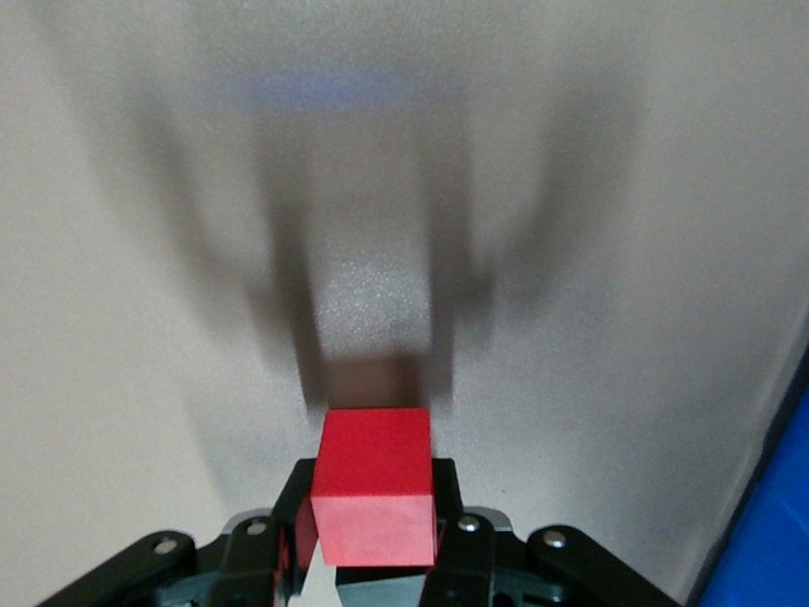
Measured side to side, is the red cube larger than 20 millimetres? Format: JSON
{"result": true}

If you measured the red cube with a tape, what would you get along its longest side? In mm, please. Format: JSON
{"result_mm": 48}

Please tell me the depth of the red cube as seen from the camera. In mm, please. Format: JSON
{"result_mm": 139}

